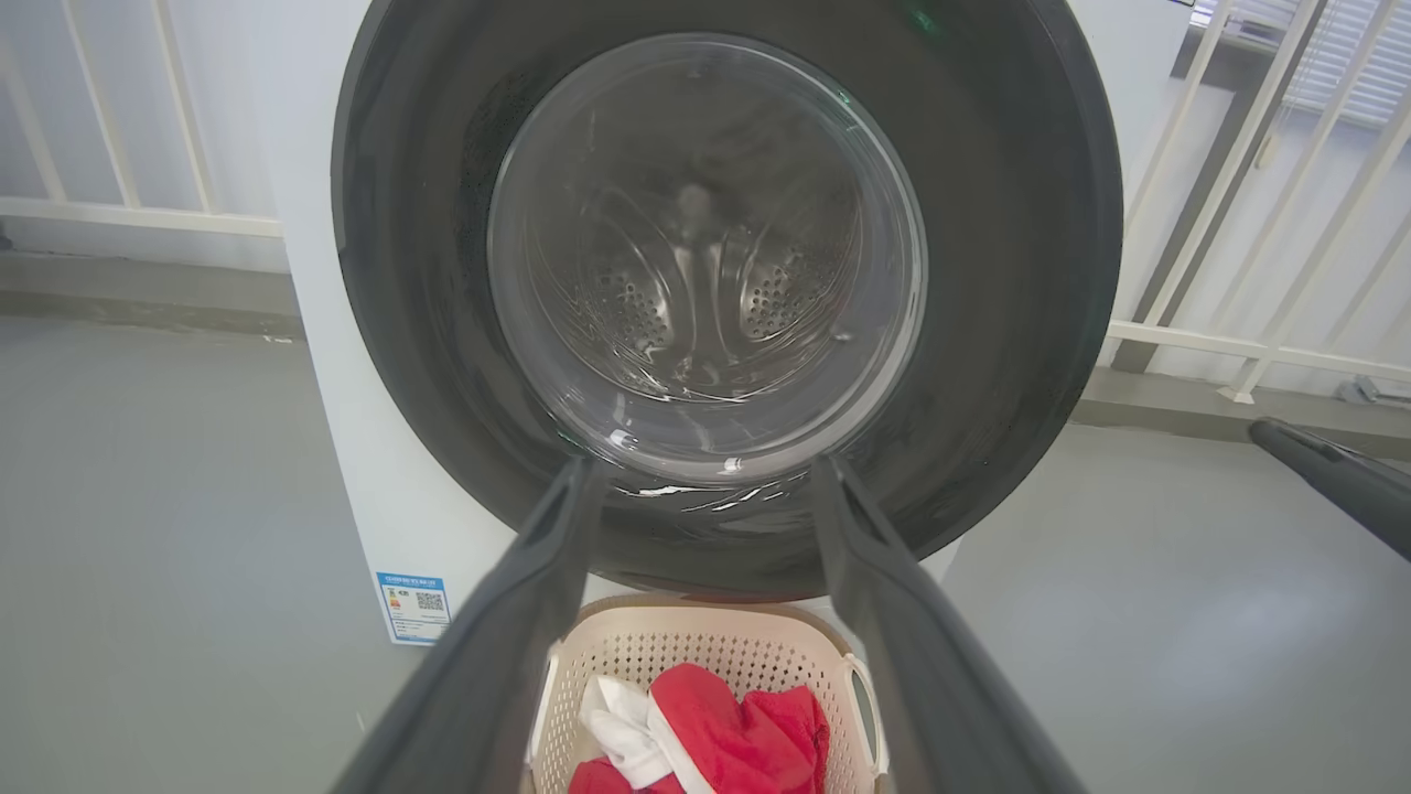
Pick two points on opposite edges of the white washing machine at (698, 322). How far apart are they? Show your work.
True size ≈ 55.6 cm
Opposite edges: (304, 322), (1105, 322)
Size in the image = 1105 - 304 = 801 px
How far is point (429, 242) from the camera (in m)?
0.363
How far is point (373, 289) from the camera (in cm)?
36.2
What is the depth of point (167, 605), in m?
0.616
